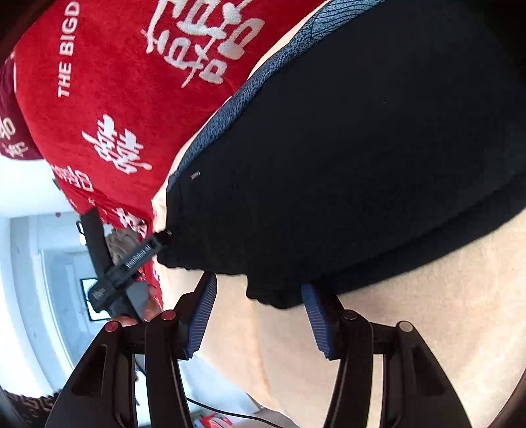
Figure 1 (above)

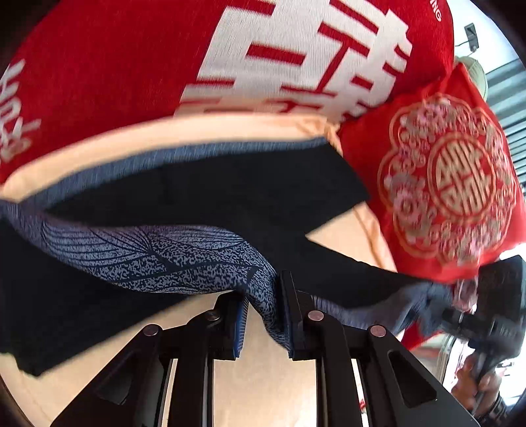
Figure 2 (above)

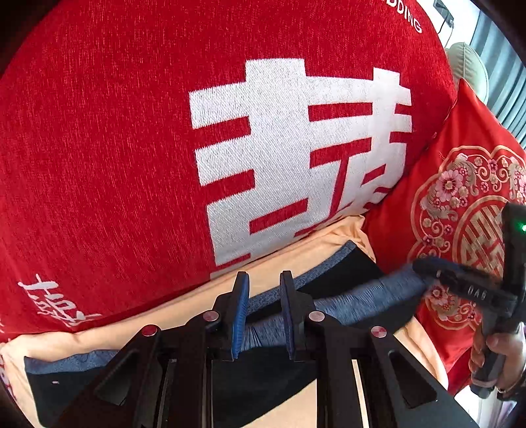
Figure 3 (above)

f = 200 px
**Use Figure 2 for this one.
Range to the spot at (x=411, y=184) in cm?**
28.1 centimeters or so.

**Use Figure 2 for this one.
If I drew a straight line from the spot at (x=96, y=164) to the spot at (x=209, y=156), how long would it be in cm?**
My estimate is 15.0 centimeters.

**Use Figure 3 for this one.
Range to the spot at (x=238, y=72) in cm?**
It's 13.4 centimeters away.

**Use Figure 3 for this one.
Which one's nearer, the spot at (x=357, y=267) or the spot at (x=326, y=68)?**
Looks like the spot at (x=326, y=68).

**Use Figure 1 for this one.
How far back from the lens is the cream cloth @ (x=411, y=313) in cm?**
Roughly 8.2 centimeters from the viewpoint.

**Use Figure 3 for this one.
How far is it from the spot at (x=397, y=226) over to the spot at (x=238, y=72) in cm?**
Roughly 33.8 centimeters.

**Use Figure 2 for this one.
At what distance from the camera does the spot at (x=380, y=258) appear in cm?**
Somewhere near 31.5 centimeters.

